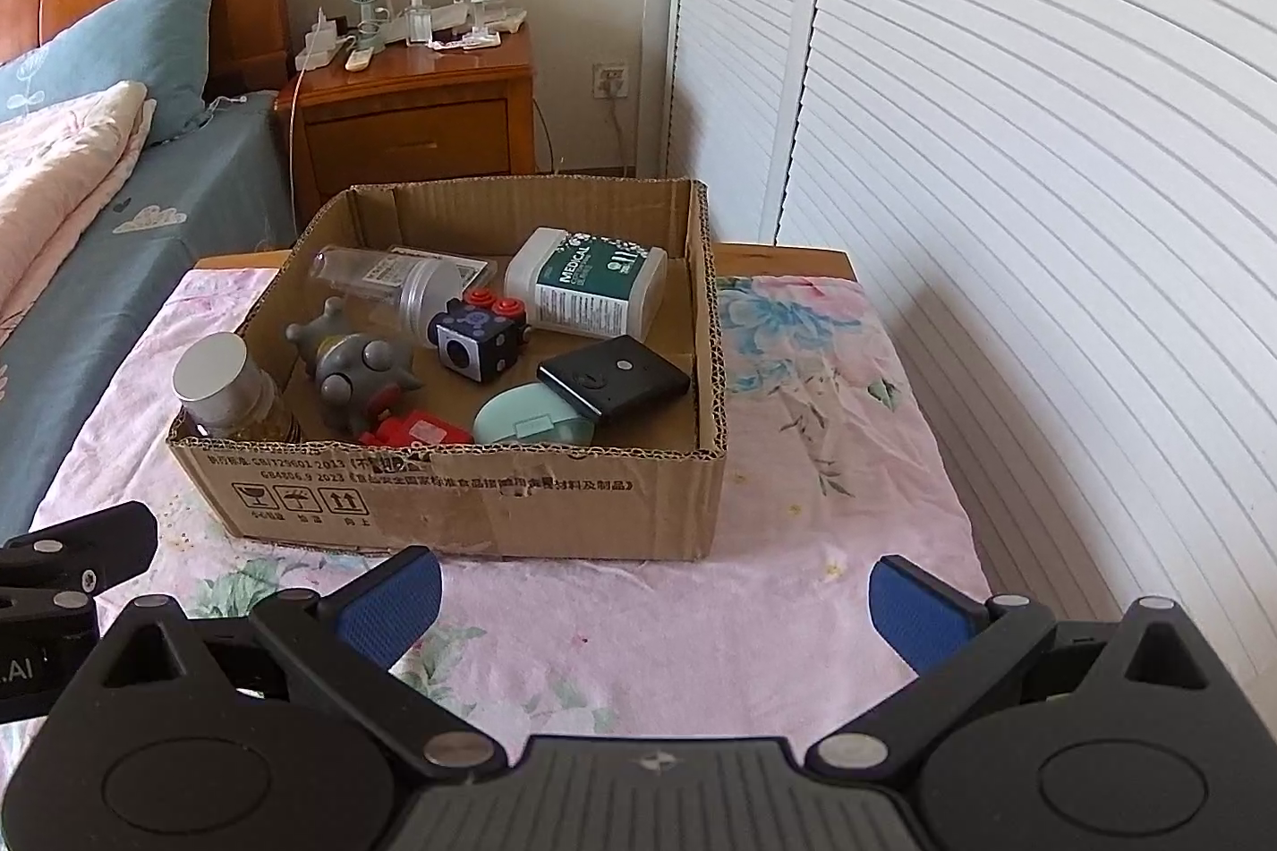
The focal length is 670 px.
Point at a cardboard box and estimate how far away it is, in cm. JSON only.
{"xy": [520, 501], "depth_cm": 26.7}
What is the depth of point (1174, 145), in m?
0.271
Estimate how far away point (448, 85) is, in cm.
102.2
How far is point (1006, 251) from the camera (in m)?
0.442
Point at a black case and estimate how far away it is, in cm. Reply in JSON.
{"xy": [614, 375], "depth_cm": 33.6}
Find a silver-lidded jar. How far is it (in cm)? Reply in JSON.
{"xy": [220, 384], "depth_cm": 23.6}
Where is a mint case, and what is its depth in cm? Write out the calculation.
Location: (529, 415)
Endpoints: (478, 413), (580, 414)
Apparent size = sqrt((580 - 478)^2 + (414 - 413)^2) = 102 px
True size: about 5.1 cm
Distance from the camera = focal length * true size / apparent size = 670 * 5.1 / 102 = 33.5 cm
